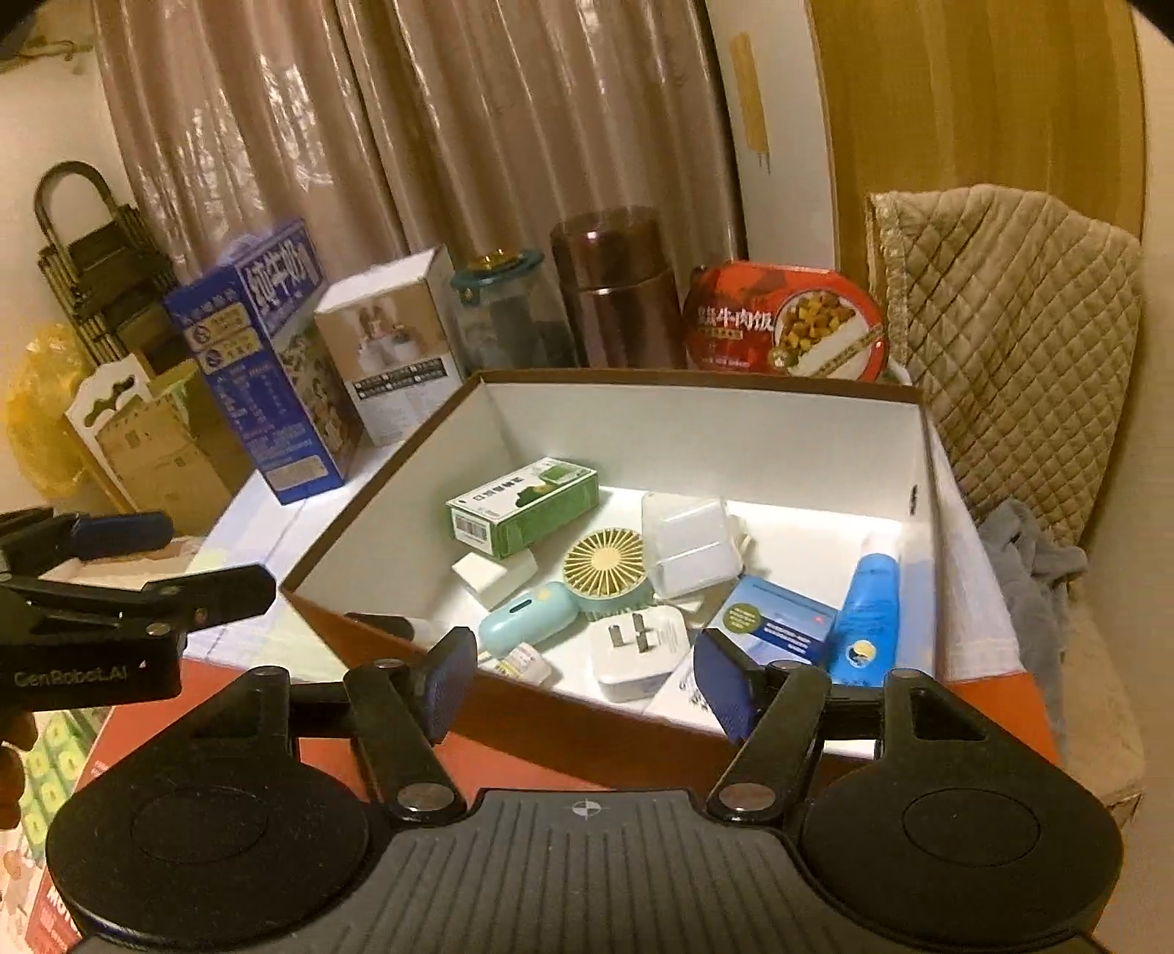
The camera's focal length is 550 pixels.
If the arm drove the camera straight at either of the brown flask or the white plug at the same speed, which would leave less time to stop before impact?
The white plug

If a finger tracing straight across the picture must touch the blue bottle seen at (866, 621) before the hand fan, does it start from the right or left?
Right

